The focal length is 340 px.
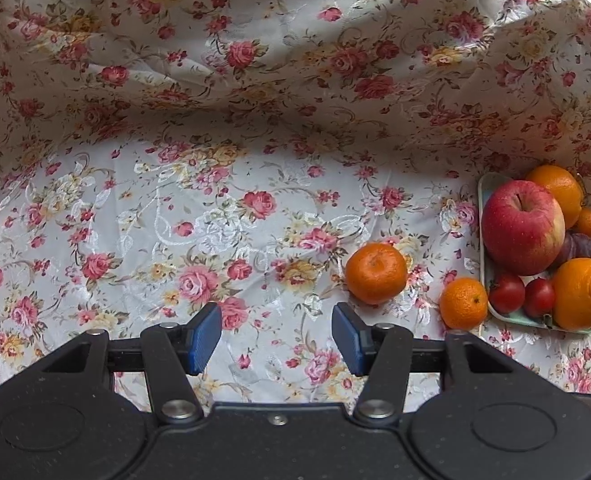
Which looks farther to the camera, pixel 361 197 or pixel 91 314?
pixel 361 197

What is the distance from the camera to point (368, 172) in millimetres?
282

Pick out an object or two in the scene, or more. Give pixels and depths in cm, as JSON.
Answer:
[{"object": "floral cloth", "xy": [231, 74], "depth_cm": 22.1}, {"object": "mandarins", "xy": [375, 273], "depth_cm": 21.6}]

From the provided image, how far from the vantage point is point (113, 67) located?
0.712 feet

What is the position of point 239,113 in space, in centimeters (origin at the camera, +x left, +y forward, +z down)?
(4.9, 28.5, -11.4)

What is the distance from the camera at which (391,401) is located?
65 mm

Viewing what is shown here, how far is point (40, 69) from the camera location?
7.69 inches

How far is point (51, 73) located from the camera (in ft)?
0.660

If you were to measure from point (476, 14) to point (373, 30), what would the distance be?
3.37 inches

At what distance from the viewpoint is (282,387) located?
8.22 inches

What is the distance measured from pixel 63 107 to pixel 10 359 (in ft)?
0.783

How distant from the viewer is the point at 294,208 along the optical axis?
25.9 centimetres

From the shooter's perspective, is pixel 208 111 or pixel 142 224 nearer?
pixel 142 224

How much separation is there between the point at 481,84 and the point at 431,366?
0.742 ft

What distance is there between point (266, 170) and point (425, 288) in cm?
15.9

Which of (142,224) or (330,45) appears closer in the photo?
(330,45)

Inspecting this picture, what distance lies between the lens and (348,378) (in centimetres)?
21.6

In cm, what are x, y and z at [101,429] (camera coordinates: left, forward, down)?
(3.7, 4.9, 3.7)
